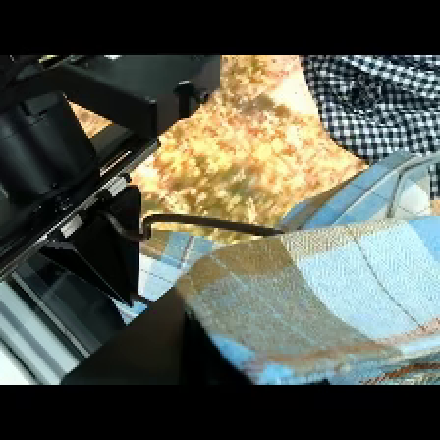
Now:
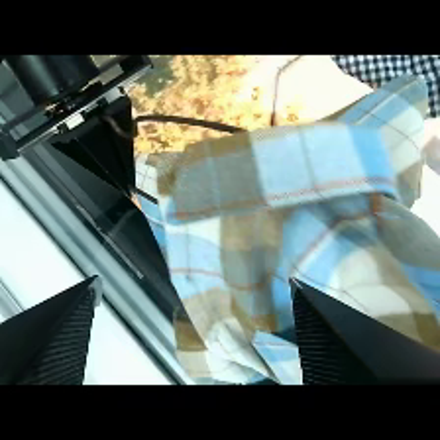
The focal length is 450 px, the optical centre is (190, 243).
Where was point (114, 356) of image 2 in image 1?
out of view
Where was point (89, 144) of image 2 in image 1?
[89, 251]
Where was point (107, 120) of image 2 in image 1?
[114, 219]
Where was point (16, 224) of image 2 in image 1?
out of view
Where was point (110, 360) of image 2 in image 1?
out of view
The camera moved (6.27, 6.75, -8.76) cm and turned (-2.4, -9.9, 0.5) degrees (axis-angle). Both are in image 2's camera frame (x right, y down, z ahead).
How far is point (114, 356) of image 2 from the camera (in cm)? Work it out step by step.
In image 1: out of view, so can't triangulate
Estimated depth: about 52.3 cm
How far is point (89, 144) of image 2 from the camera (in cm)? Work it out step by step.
In image 1: (89, 251)
Lens distortion: small
Without the rotation = (89, 251) rotated by (2.4, 9.9, -0.5) degrees = (168, 233)
Disparity in y = 233 - 144 = 89 px
Pixels from centre = 233 - 243 = -10 px
Depth = (focal length * move down - pixels from centre * move ahead) / disparity = (450 * 6.75 - (-10) * (-8.76)) / 89 = (3037.5 - 87.6) / 89 = 2949.9 / 89 = 33.1 cm
